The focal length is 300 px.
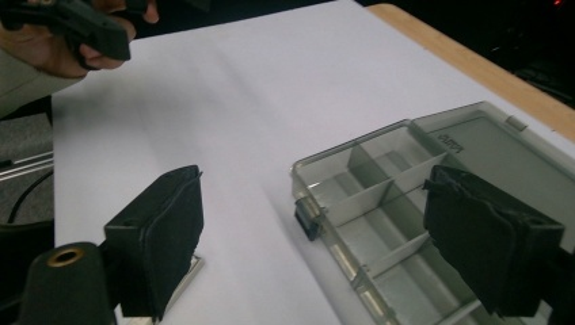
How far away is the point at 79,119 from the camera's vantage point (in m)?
0.324

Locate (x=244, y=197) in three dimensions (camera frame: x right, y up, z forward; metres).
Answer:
(-0.038, -0.031, 0.268)

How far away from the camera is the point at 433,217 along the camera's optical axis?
8.6 cm

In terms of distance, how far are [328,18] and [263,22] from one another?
0.112 meters

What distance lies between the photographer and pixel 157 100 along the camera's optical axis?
0.348 metres

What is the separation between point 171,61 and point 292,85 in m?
0.171

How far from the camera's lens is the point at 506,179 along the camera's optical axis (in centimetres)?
28.8

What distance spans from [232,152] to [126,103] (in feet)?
0.495

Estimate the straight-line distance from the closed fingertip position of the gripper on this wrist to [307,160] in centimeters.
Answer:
13.2

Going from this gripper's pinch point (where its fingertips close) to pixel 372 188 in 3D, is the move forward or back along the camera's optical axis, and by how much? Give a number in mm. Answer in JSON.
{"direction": "forward", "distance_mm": 114}

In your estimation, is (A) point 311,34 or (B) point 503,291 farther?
(A) point 311,34

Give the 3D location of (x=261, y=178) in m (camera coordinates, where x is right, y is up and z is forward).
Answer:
(-0.025, -0.015, 0.282)

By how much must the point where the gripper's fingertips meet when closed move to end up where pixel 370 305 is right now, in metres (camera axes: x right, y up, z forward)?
(0.047, -0.089, 0.082)

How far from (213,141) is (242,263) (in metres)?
0.137

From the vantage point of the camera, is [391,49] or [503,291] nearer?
[503,291]

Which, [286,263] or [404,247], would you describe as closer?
[404,247]

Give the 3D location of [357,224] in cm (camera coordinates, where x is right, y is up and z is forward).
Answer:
(6.0, -5.3, 25.3)

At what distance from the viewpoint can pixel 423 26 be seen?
536 millimetres

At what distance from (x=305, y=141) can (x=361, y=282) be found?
0.528 feet

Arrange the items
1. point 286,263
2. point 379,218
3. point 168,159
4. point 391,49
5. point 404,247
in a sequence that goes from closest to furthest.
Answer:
1. point 404,247
2. point 286,263
3. point 379,218
4. point 168,159
5. point 391,49

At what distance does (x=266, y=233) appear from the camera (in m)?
0.245

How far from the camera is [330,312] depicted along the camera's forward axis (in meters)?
0.208

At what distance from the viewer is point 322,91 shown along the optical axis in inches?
14.61

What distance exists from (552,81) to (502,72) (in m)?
1.536

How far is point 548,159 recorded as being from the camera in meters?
0.306

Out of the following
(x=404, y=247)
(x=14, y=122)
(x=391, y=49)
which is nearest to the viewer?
(x=404, y=247)

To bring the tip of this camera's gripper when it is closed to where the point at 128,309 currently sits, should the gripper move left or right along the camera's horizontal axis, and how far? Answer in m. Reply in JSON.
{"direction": "left", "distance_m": 0.043}
